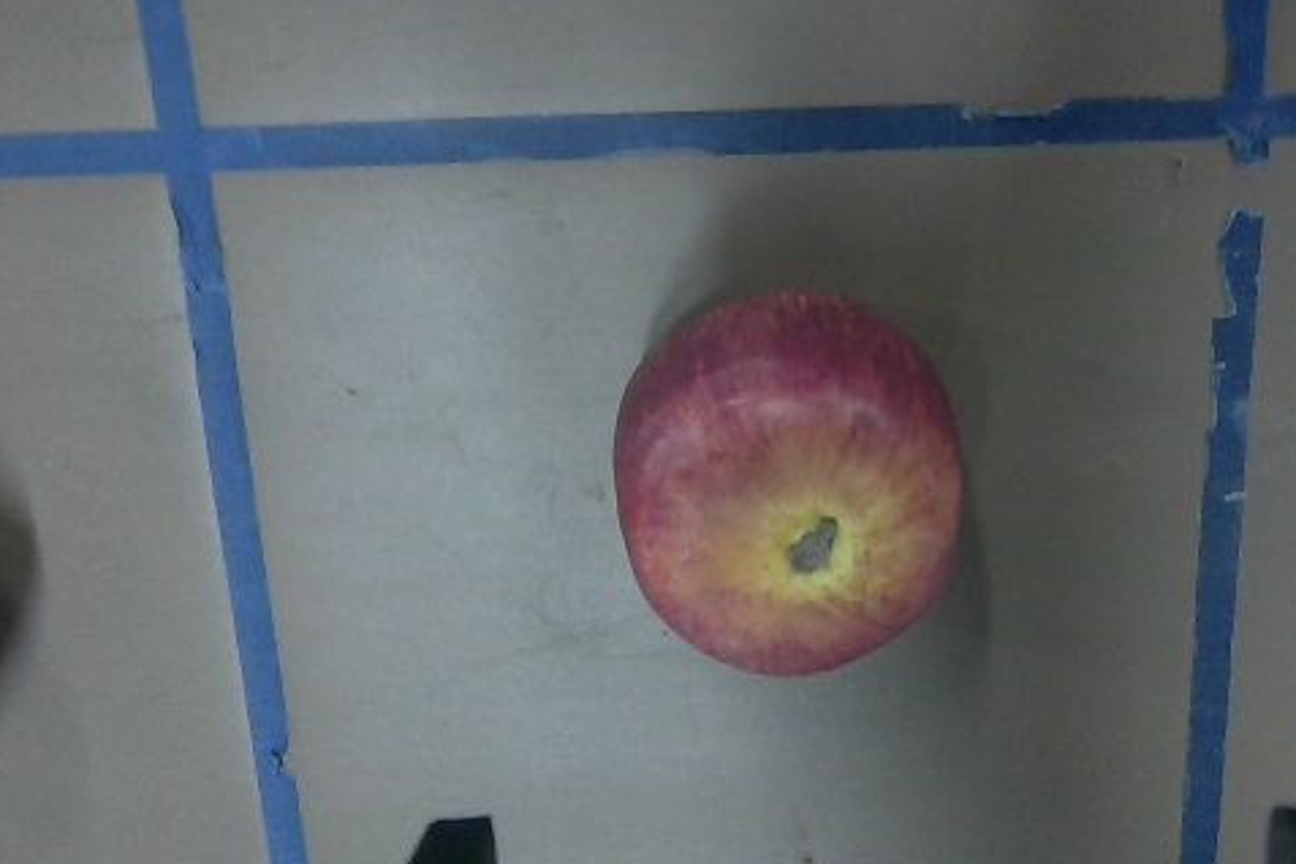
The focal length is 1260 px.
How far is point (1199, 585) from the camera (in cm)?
31.4
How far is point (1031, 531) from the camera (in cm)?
31.1
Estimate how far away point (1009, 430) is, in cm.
30.3
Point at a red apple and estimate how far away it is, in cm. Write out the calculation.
Position in the image: (783, 449)
Opposite edges: (787, 294), (787, 672)
Size in the image = 672 - 294 = 378 px
Actual size ~ 7.7 cm
Depth = focal length * actual size / size in the image = 1260 * 7.7 / 378 = 25.7 cm
